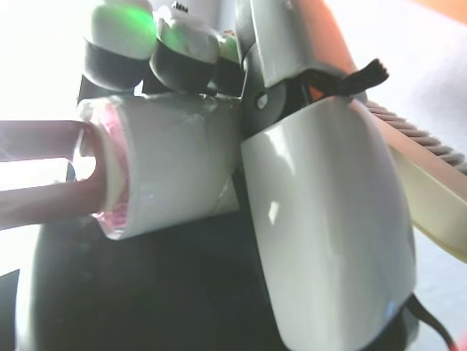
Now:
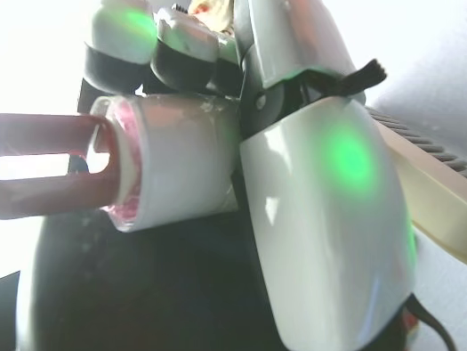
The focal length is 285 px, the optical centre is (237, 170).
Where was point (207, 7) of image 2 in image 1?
hidden
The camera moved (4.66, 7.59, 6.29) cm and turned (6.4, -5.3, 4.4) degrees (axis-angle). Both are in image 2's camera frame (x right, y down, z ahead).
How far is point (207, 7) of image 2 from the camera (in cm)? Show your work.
Match in image 1: hidden, so can't triangulate
Depth by eye ≈ 24.7 cm
